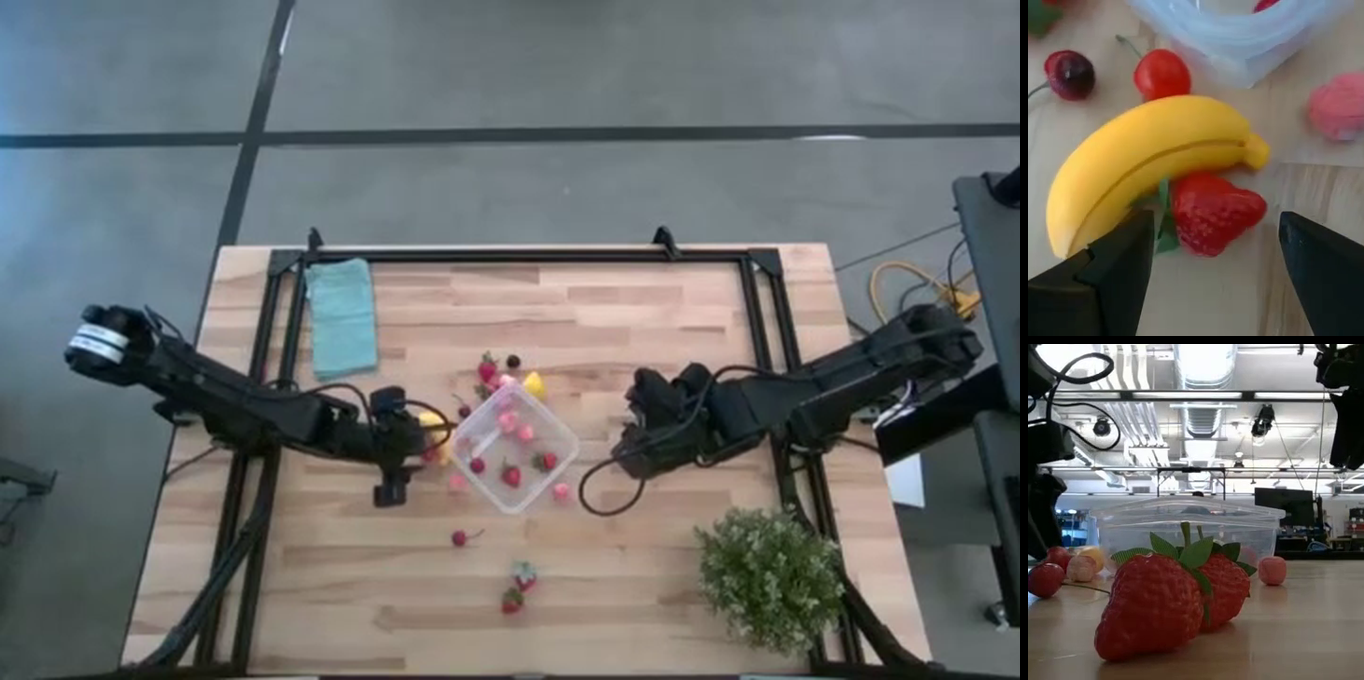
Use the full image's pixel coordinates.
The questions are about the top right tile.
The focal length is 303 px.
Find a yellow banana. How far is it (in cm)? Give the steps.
Location: (1147, 163)
Endpoints: (1046, 208), (1243, 116)
Size in pixels = sqrt((1243 - 1046)^2 + (208 - 116)^2) = 217 px
Physical size ≈ 8.6 cm
Depth = focal length * physical size / size in pixels = 303 * 8.6 / 217 = 12.0 cm
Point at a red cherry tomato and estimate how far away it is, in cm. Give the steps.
Location: (1162, 72)
Endpoints: (1133, 78), (1186, 68)
Size in pixels = sqrt((1186 - 1133)^2 + (78 - 68)^2) = 54 px
Physical size ≈ 2.4 cm
Depth = focal length * physical size / size in pixels = 303 * 2.4 / 54 = 13.5 cm
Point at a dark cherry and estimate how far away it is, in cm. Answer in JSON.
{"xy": [1070, 74], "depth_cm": 13.8}
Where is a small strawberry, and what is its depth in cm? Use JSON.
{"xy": [1214, 210], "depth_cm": 11.1}
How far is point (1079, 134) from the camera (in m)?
0.149
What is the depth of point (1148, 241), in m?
0.094
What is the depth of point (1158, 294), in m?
0.128
